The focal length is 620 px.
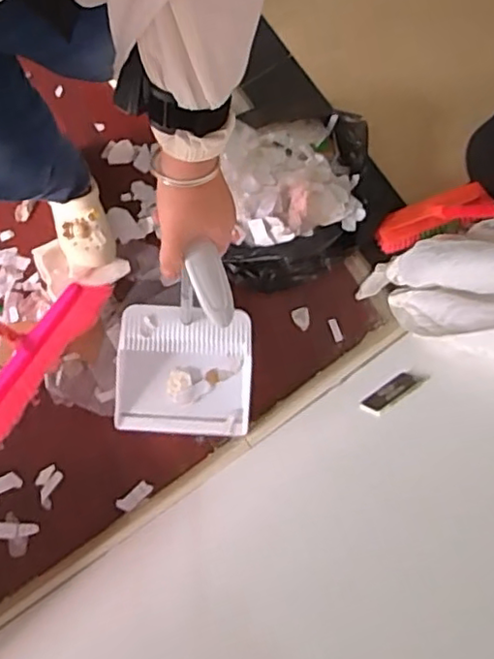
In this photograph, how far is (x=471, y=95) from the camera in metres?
1.387

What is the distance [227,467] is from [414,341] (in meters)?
0.394

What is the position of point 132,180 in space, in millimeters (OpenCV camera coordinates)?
(-239, -310, 1223)

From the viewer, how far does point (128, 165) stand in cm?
122.4

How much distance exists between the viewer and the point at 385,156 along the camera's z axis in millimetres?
1418

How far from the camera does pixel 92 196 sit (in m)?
1.162

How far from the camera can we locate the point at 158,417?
3.954 feet

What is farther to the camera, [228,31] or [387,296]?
[387,296]

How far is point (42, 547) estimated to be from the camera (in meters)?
1.201

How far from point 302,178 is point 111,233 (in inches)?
15.69

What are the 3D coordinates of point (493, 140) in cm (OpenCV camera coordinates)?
(50.6, -40.0, 127.4)

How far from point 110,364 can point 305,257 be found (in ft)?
1.422

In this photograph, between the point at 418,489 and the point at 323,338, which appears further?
the point at 323,338

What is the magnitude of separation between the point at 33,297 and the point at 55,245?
0.109m

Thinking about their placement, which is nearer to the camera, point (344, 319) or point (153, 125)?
point (153, 125)

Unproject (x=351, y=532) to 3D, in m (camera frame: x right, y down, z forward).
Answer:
(0.137, 0.264, 0.968)

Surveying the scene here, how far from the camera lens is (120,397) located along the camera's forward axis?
1.181m

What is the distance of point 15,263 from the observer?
47.11 inches

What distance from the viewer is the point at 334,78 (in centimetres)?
151.4

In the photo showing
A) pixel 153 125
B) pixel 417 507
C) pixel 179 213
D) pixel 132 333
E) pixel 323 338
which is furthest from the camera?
pixel 323 338

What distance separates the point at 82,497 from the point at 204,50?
3.305 ft

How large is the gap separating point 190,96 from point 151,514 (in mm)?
930

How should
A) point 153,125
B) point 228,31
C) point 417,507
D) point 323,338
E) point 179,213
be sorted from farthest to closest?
point 323,338 > point 417,507 > point 179,213 > point 153,125 > point 228,31
